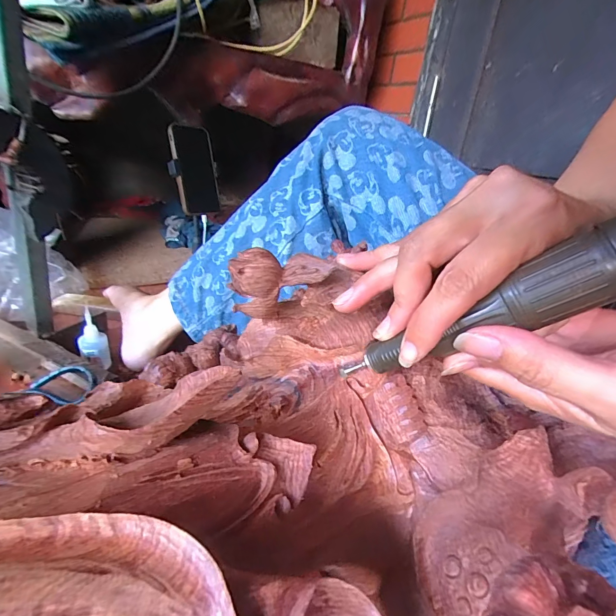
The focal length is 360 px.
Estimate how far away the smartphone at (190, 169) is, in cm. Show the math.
Edges: (185, 125), (196, 215)
True span parallel to the image plane ≈ 17.2 cm
Span in the image = √((196 − 185)² + (215 − 125)²) = 91 px
Distance = focal length × true span / span in the image = 360 × 17.2 / 91 = 68.0 cm
